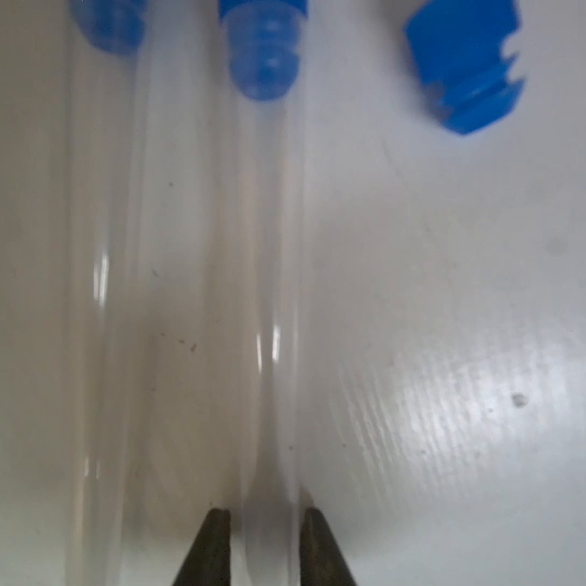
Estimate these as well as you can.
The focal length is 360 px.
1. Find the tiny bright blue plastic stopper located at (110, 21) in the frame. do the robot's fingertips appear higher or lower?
lower
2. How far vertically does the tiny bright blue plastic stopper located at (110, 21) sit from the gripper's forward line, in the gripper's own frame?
up: 10.5 centimeters
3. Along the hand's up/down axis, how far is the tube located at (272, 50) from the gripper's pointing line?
up: 10.0 centimeters
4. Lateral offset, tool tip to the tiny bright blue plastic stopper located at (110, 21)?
left: 2.9 centimeters
